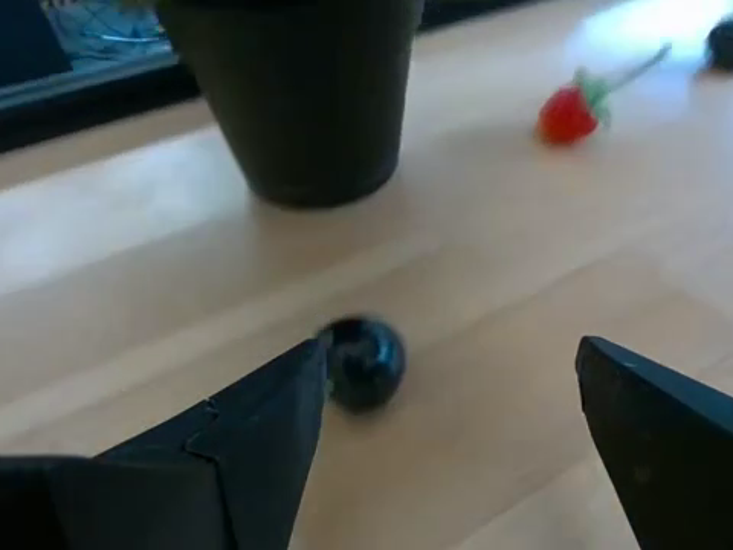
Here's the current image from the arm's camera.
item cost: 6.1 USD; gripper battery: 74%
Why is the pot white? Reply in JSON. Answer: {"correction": "The pot is not white; it is black."}
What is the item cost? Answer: The item cost is 6.1 USD.
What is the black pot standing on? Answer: A light wooden surface
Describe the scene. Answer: A robot gripper with dark fingers reaches over a light wooden surface. A shiny dark ball-like object sits near the left finger, with a black pot behind it. A red strawberry with a green top and stem lies farther back on the right, and another dark object is cut off at the right edge.
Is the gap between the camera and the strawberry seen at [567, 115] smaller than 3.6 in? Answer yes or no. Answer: No
